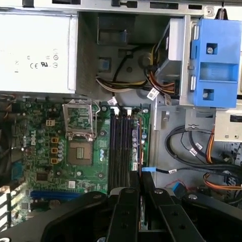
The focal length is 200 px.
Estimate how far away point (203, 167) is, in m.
0.34
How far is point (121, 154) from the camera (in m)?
0.35
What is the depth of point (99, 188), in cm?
35.8
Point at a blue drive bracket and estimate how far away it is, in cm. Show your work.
Location: (216, 60)
Edge pixels: (211, 107), (217, 19)
Apparent span = sqrt((217 - 211)^2 + (107 - 19)^2) = 88 px
Actual span: about 8.3 cm
Depth = focal length * actual span / apparent span = 200 * 8.3 / 88 = 18.9 cm
